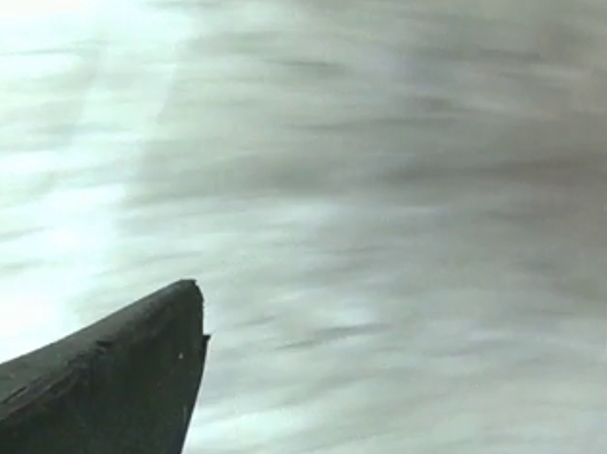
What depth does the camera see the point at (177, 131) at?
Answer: 243mm
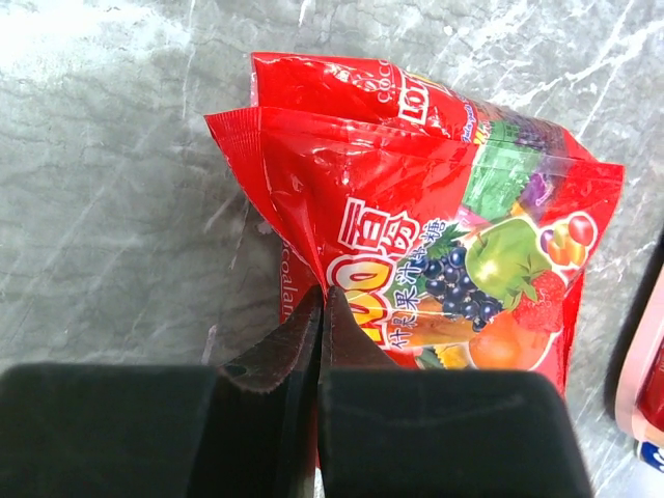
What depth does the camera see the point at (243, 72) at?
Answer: 141mm
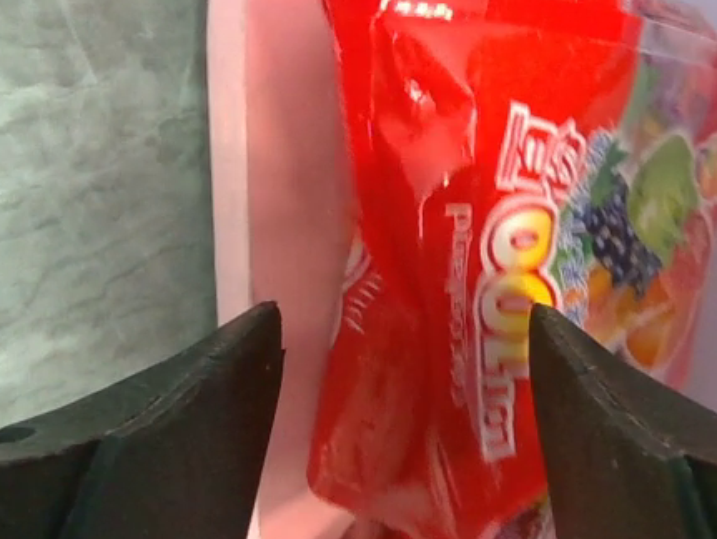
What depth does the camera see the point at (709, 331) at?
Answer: 333mm
